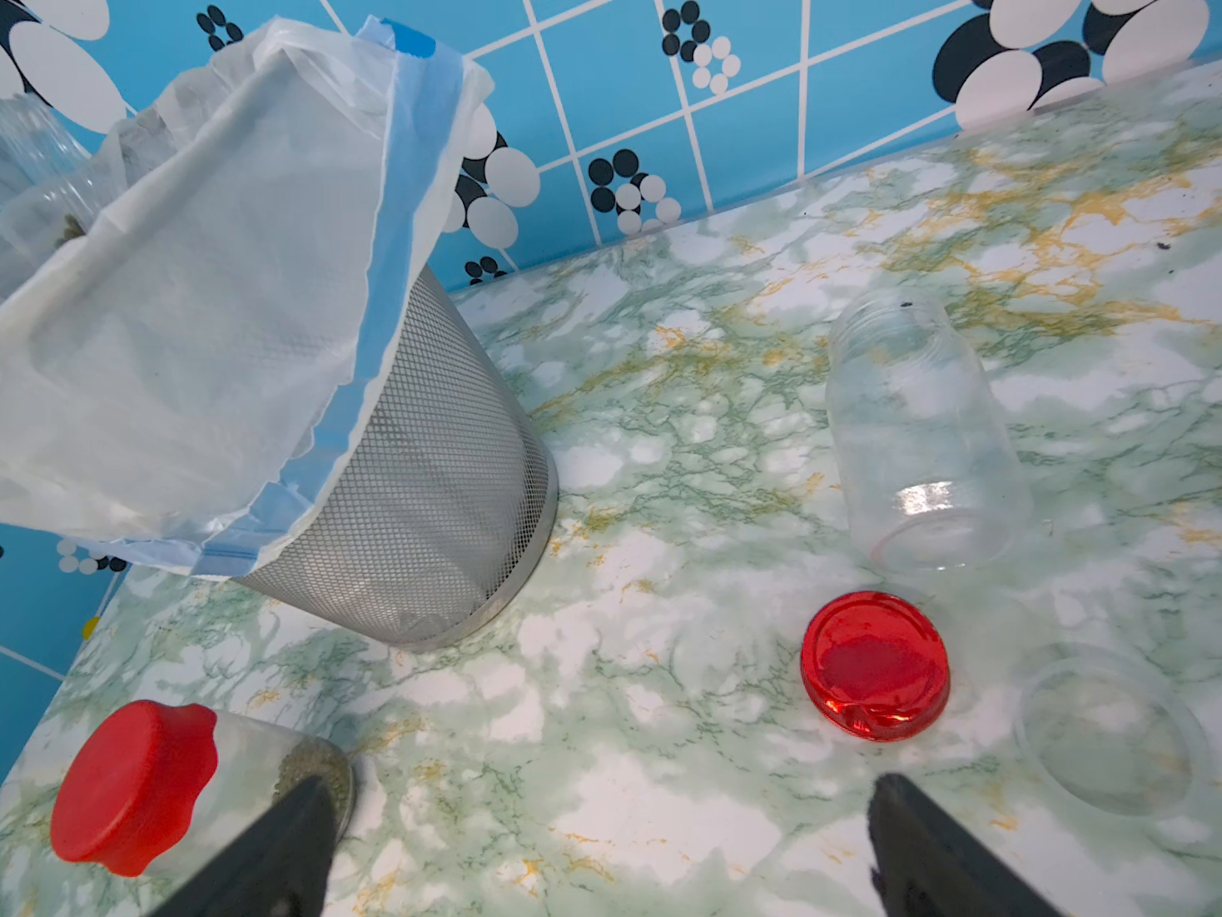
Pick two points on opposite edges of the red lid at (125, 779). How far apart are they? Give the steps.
Real size ~ 6.5 cm
Opposite edges: (76, 756), (192, 811)
Size in the image = sqrt((192 - 76)**2 + (811 - 756)**2) = 128 px
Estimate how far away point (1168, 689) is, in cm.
22.8
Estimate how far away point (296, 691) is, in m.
0.42
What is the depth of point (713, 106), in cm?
48.2
